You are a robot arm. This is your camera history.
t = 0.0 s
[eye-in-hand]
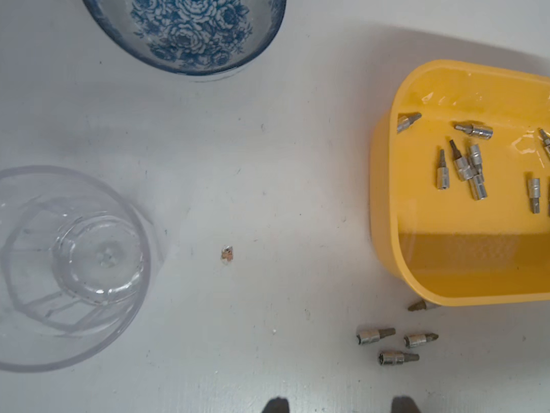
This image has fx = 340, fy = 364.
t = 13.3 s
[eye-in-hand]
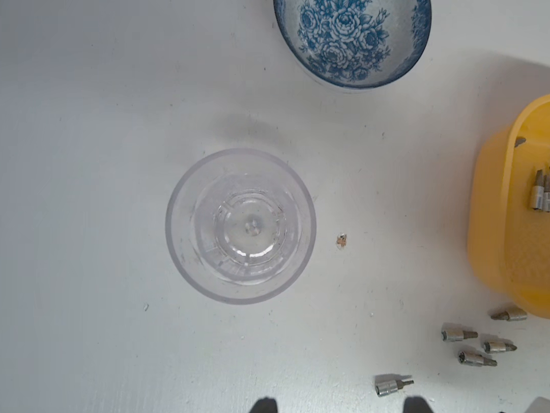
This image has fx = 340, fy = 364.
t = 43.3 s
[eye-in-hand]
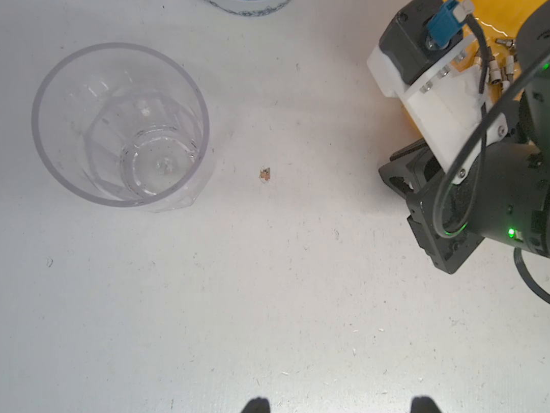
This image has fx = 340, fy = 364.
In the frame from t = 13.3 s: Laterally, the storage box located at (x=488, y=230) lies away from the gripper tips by 5.5 inches right.
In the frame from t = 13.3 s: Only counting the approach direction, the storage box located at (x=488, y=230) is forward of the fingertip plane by 6.7 inches.
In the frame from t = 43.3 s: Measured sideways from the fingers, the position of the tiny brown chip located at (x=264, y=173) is 1.5 inches left.
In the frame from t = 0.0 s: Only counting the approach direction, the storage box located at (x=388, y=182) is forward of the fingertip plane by 6.0 inches.
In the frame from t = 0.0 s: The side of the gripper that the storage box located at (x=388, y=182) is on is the right.
